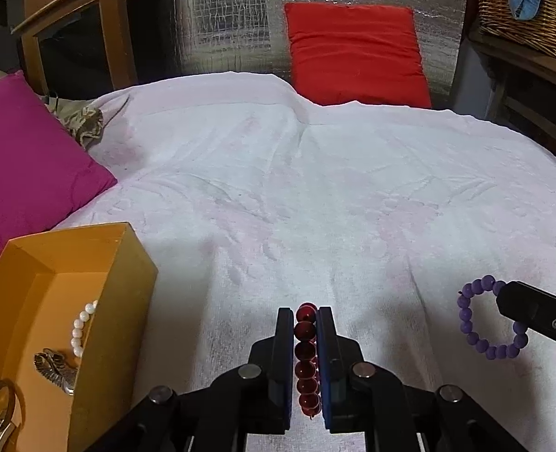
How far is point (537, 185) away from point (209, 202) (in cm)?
51.4

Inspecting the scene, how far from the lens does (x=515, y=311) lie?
0.336ft

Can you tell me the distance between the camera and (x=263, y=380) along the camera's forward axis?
0.249 ft

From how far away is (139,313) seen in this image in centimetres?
20.1

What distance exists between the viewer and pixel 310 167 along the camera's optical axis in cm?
36.8

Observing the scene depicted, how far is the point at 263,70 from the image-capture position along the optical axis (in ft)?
2.86

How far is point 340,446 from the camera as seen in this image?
134mm

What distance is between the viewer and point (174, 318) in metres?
0.21

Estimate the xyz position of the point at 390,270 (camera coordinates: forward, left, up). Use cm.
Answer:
(23.3, -9.8, -3.8)

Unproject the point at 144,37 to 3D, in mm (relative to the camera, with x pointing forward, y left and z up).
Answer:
(684, 432, 599)

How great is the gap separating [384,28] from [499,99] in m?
0.59

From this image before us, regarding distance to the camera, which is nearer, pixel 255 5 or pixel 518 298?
pixel 518 298

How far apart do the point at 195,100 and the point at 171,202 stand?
0.27 m

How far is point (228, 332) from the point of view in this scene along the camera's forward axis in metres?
0.20

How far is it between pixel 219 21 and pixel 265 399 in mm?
1013

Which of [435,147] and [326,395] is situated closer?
[326,395]

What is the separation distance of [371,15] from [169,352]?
95.3 cm

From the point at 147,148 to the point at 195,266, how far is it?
344 millimetres

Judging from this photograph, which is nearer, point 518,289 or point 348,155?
point 518,289

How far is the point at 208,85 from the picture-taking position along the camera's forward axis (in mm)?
529

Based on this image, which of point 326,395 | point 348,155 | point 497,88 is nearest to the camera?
point 326,395

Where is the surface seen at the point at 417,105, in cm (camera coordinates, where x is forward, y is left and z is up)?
(68.0, -38.5, 34.5)

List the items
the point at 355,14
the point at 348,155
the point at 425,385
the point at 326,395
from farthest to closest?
the point at 355,14, the point at 348,155, the point at 425,385, the point at 326,395
